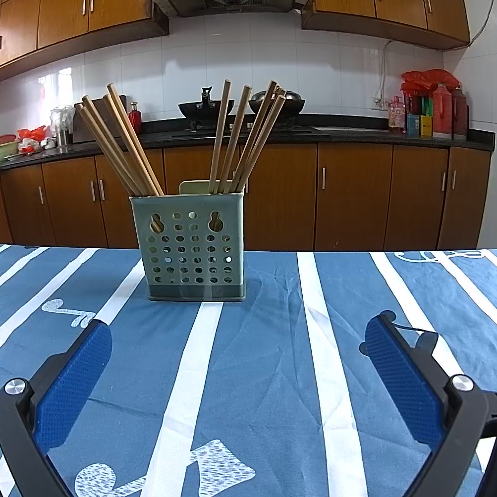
Find the depth of the bamboo chopstick @ (271, 87). Use millimeters. No need to be exact. Leave out the unit.
271

Tell me how wide the green perforated holder is. Use millimeters. No need to be exact. Leave out the unit.
129

Ranking the cloth @ (230, 427) and the green perforated holder by distance from the camera, which comes out farther?
green perforated holder

